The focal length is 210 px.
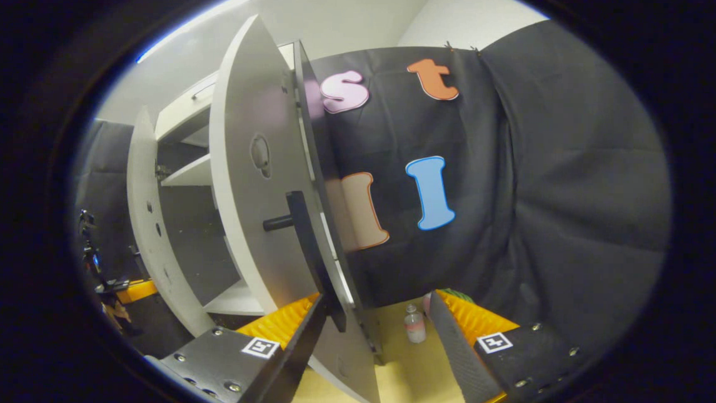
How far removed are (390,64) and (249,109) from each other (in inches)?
32.67

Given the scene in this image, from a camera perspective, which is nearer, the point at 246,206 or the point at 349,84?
the point at 246,206

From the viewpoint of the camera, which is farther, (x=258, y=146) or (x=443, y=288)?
(x=443, y=288)

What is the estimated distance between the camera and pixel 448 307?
10.3cm

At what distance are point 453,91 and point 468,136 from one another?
237mm

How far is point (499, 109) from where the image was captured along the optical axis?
583mm

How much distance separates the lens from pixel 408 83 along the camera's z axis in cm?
67.3

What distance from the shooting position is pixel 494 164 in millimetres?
632

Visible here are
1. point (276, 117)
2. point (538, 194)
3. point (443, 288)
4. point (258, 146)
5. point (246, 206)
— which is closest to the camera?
point (246, 206)

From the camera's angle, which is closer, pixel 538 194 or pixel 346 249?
pixel 346 249

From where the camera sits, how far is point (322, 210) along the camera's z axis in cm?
34.9

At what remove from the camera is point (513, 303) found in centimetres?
66.3

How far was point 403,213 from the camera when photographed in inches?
28.38

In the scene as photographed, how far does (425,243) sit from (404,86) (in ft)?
2.390

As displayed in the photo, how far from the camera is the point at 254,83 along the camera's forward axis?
152 mm

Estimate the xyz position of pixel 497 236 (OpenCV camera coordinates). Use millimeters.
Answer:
(596, 165, 695)

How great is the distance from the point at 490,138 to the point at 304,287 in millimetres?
810

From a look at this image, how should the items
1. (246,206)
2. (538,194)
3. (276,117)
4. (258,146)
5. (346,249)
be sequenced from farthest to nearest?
(538,194) → (346,249) → (276,117) → (258,146) → (246,206)

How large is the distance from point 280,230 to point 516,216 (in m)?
0.861

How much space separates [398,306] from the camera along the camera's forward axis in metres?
0.734

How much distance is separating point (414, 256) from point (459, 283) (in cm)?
29.5

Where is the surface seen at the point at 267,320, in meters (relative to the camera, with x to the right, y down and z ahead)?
(-0.057, 0.080, 0.093)

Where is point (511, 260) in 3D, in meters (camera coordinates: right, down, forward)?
(0.709, 0.302, 0.687)
